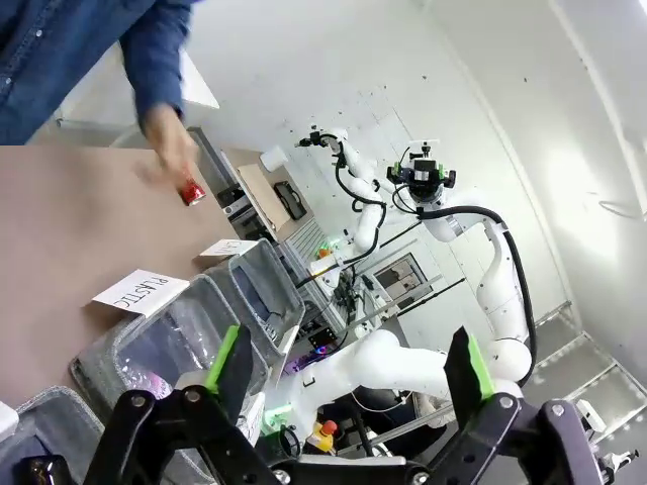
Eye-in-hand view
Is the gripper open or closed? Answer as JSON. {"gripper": "open"}
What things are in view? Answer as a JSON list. ["person's arm", "red object in hand", "table", "grey bins", "paper labels", "white robot arms", "gripper", "white wall"]
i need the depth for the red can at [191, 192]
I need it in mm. 846
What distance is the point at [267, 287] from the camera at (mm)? 956
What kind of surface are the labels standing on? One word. Table
